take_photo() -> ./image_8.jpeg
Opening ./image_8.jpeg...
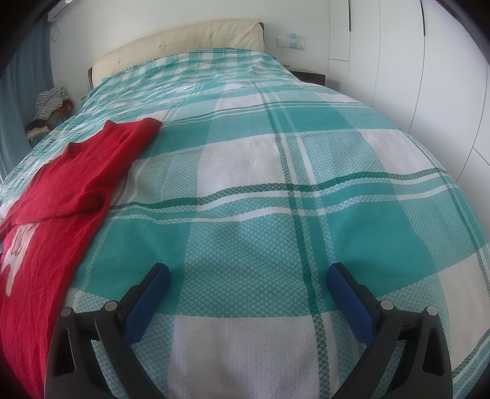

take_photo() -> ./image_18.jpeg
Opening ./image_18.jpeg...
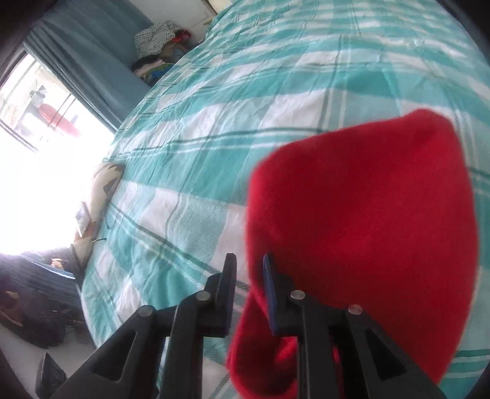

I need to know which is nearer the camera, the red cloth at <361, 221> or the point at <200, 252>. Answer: the red cloth at <361, 221>
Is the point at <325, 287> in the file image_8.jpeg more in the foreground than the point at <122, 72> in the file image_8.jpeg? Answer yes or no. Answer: yes
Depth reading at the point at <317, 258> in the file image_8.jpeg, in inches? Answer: 3.9 inches
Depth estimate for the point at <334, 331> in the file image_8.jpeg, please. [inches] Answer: 2.7 inches
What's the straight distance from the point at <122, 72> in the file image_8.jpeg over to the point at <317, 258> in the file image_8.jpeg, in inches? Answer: 70.4 inches
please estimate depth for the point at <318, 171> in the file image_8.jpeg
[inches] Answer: 5.6 inches
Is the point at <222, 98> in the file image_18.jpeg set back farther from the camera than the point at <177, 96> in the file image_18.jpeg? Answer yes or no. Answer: no
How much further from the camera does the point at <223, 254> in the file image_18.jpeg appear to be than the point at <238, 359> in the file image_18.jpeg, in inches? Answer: 3.1 inches
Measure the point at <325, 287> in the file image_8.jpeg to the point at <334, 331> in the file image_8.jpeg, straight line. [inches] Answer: 1.0 inches
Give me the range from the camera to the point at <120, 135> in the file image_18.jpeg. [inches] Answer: 26.6 inches
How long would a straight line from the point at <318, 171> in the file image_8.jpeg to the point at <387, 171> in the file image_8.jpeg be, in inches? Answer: 2.6 inches
